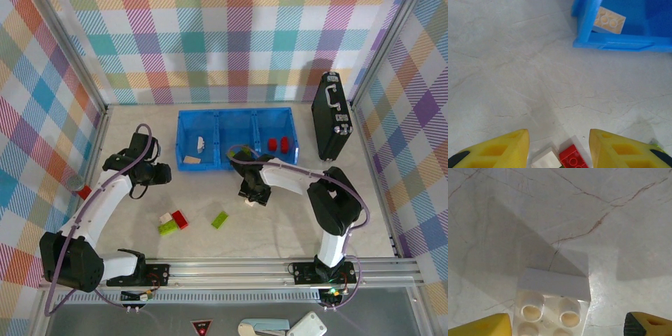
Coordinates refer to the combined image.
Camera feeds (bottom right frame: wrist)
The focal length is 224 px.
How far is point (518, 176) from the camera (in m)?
0.094
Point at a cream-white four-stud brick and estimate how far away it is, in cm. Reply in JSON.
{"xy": [550, 314], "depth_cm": 9.4}
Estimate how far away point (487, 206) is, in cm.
9.9
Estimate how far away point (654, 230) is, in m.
0.100
